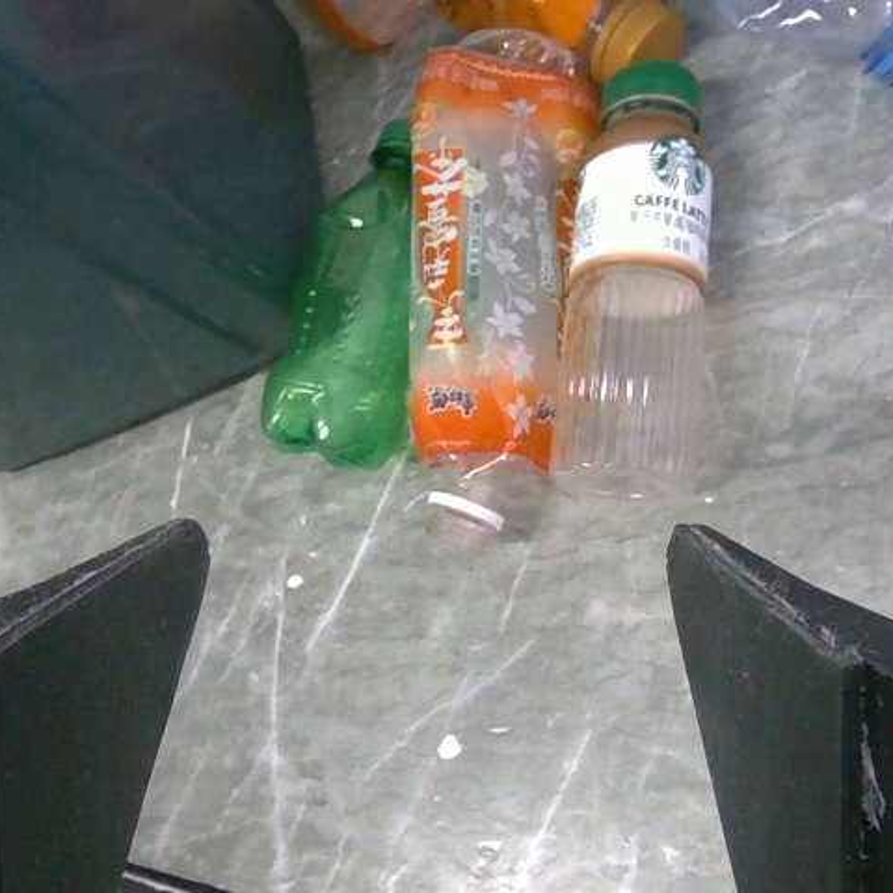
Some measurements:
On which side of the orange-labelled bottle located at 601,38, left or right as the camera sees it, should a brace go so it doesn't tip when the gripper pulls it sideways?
left
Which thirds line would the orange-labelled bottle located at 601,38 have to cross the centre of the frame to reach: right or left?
left
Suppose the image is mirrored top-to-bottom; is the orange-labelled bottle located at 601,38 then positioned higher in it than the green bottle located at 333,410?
no
